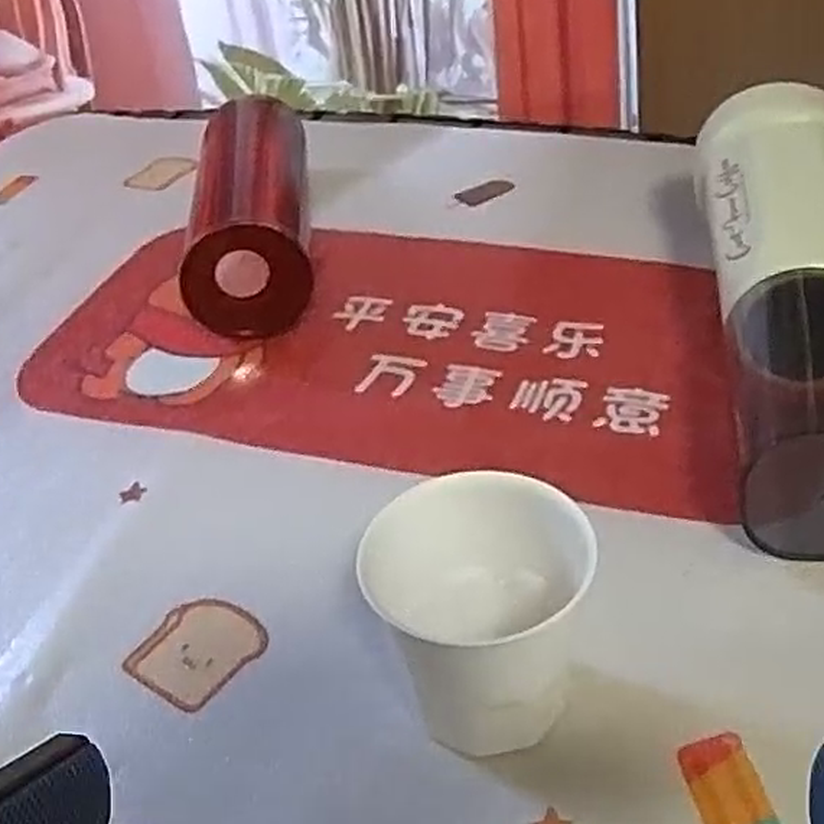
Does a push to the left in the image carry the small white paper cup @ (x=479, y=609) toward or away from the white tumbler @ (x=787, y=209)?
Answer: away from
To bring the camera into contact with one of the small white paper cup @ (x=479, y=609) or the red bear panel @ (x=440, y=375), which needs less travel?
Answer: the small white paper cup
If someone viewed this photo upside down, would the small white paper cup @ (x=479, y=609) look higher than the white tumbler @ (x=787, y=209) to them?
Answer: yes
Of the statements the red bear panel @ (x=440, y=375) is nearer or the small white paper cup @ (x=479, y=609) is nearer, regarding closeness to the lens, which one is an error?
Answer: the red bear panel is nearer
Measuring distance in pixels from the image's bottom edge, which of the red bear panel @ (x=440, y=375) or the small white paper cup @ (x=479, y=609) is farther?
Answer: the red bear panel
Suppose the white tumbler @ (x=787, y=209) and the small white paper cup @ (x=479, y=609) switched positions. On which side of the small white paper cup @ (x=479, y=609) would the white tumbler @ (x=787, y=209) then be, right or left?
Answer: left
